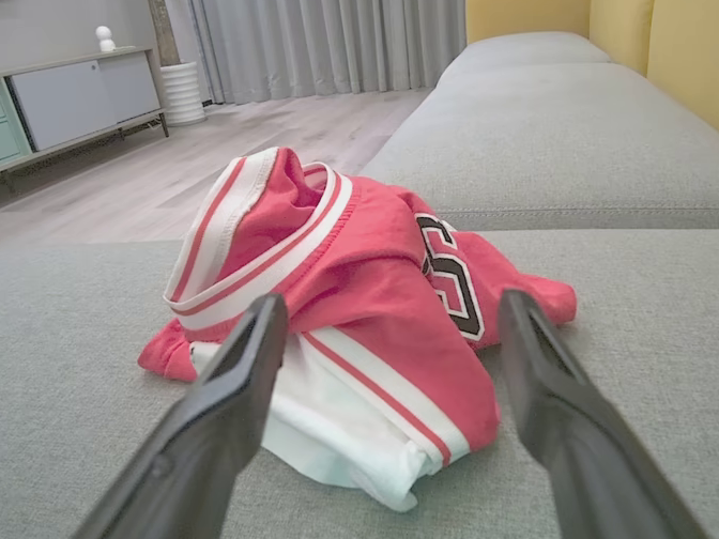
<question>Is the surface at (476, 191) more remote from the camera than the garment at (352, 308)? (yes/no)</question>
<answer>yes</answer>
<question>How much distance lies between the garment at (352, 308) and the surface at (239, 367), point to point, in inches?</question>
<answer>~5.5 inches</answer>
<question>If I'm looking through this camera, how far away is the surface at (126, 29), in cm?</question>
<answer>~321.6 centimetres</answer>
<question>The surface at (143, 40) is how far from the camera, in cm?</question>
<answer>~335.4 centimetres</answer>
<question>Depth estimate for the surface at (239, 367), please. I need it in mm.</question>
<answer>~87 millimetres</answer>
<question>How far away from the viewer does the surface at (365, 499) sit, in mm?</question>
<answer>~218 millimetres</answer>
